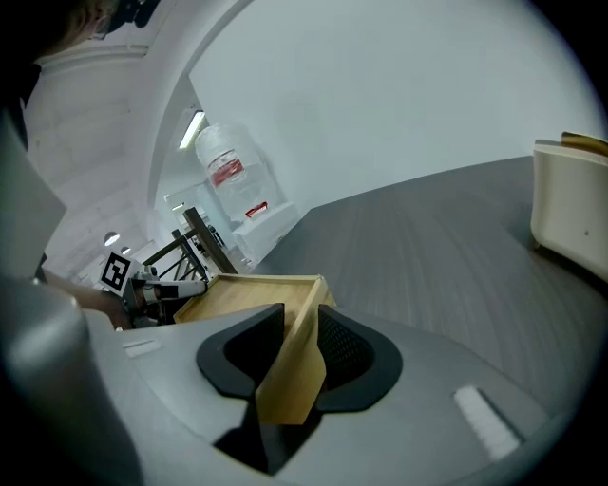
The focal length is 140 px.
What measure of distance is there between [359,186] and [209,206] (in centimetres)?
442.3

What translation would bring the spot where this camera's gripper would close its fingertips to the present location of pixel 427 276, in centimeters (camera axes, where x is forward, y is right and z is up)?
(4.0, 15.8, 0.5)

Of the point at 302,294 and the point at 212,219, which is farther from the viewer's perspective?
the point at 212,219

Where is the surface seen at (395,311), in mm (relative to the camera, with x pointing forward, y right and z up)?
(133, 98, -80)

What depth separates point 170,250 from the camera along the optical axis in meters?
1.135

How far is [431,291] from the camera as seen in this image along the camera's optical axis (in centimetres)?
12.7

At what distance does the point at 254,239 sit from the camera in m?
0.522

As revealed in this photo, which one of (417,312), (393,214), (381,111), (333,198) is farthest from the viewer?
(333,198)

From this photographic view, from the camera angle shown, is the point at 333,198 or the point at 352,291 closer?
the point at 352,291

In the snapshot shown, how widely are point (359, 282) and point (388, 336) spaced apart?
145 millimetres

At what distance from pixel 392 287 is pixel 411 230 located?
0.452ft

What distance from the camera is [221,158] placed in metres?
0.462

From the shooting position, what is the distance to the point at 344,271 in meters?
0.237

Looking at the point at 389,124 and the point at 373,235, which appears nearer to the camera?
the point at 373,235

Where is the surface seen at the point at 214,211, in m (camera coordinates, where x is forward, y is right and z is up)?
(3.818, -2.684, 0.792)

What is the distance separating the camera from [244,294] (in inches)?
6.22

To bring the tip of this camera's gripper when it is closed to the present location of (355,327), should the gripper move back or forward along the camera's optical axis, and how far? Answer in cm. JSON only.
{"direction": "back", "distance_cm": 3.7}

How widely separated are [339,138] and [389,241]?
0.474 meters

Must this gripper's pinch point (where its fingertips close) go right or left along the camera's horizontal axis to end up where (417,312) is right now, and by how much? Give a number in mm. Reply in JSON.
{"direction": "right", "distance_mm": 123}

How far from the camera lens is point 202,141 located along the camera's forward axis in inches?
17.49

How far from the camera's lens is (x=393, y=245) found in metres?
0.229

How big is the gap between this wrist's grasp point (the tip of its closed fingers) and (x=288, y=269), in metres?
0.222

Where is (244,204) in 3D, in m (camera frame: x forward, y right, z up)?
(0.555, -0.247, 0.136)

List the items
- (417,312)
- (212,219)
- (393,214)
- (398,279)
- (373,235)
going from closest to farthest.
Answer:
(417,312), (398,279), (373,235), (393,214), (212,219)

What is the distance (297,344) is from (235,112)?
0.959m

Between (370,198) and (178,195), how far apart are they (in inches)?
185.45

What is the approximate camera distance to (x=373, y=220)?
33.9 centimetres
